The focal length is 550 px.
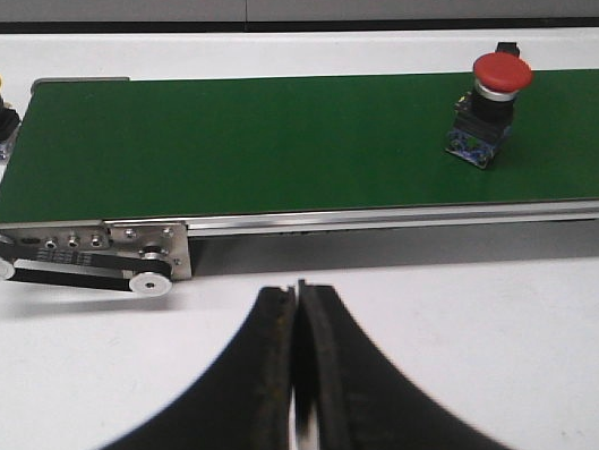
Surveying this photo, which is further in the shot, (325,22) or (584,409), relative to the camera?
(325,22)

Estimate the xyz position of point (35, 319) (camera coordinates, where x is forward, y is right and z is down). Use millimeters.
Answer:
(397, -186, 66)

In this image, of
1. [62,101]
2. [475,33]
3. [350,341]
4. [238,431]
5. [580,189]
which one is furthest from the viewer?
[475,33]

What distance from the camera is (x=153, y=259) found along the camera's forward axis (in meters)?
0.378

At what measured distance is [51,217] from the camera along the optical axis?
36.6 cm

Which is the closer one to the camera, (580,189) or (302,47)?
(580,189)

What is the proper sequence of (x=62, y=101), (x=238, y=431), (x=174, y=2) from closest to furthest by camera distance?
(x=238, y=431)
(x=62, y=101)
(x=174, y=2)

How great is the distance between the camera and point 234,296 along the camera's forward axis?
1.364ft

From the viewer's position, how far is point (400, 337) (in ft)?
1.319

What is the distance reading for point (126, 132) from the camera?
419 millimetres

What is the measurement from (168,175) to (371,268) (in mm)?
171

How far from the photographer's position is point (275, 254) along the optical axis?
1.450 feet

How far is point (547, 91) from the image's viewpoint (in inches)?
18.48

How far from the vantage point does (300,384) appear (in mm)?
105

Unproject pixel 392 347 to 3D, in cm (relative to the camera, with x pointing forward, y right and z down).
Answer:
(39.7, 6.5, 8.6)

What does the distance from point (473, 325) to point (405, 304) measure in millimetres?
50

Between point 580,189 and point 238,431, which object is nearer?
point 238,431

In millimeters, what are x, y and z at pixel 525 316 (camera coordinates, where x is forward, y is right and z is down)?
(416, 167, 67)

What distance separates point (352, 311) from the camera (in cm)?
41.5

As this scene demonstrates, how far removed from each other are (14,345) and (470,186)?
13.17 inches

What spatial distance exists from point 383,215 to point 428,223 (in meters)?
0.036

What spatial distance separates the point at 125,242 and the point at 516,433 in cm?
28.2

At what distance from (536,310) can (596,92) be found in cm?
19.7
